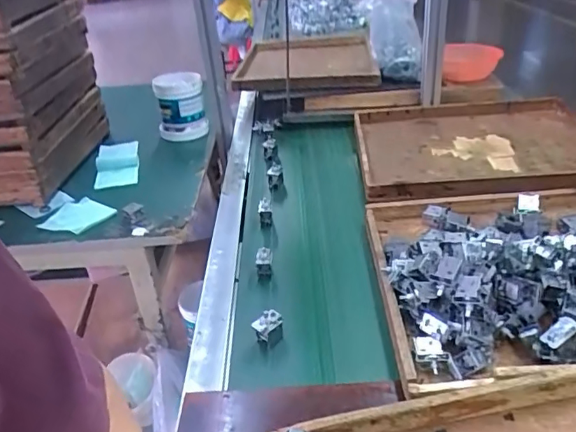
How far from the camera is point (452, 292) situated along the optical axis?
618 mm

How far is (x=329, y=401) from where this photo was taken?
575 millimetres

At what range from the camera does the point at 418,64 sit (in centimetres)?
106.8

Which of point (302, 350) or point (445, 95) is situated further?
point (445, 95)

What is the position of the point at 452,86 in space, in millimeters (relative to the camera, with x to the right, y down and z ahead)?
(343, -270, 1048)

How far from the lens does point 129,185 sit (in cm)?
101.7

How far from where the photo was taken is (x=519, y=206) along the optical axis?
802mm

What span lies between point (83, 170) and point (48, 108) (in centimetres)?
15.3

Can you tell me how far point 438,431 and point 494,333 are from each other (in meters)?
0.155

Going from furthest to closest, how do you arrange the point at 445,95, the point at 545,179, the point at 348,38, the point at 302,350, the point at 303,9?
the point at 303,9 > the point at 348,38 > the point at 445,95 > the point at 545,179 > the point at 302,350

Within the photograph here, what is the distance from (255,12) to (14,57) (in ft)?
6.399

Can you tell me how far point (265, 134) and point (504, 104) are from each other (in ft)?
1.711

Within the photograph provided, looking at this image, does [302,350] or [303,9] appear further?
[303,9]

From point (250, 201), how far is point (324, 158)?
27.3 cm

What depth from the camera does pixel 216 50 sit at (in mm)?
1172

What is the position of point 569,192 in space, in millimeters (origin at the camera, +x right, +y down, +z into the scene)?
(446, -38, 796)

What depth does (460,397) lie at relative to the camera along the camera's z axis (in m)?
0.488

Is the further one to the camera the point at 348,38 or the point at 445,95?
the point at 348,38

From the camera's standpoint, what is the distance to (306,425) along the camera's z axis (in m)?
0.500

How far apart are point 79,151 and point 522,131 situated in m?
1.004

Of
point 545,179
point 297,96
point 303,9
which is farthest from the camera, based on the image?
point 303,9

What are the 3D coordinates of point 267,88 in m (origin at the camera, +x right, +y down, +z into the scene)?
(-0.048, -0.302, 1.194)

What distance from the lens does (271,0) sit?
2.341m
